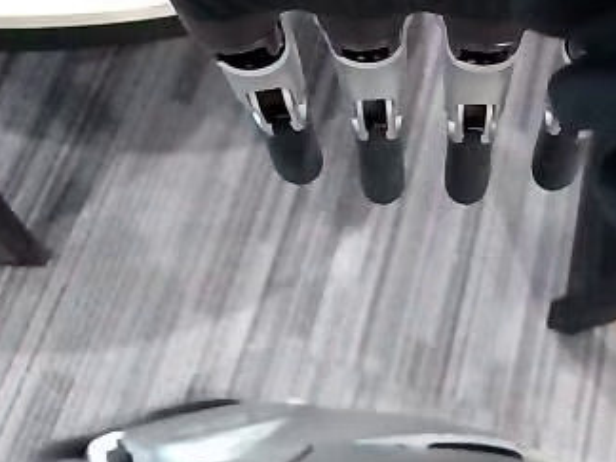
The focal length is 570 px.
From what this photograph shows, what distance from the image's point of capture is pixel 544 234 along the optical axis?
651mm

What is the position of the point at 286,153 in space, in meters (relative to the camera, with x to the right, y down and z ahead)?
(-0.006, -0.024, 0.199)

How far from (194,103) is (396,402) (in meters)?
0.36

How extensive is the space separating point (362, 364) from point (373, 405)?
1.73 inches

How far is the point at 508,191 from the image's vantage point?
0.66 metres

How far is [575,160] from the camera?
178 mm

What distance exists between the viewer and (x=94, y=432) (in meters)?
0.53

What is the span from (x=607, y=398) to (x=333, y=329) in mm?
328

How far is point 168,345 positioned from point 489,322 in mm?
327

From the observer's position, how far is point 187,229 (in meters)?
0.60

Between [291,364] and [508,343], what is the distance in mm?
238

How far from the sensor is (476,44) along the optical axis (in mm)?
146

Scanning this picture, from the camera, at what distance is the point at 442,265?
2.041 ft

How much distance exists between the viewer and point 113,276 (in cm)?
57.9

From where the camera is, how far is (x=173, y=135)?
63.4cm

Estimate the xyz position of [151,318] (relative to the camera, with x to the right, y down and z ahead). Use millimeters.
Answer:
(-142, 84, 569)

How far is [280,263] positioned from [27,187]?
22.6 cm

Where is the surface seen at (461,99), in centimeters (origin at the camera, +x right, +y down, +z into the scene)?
(4.4, -3.8, 16.8)
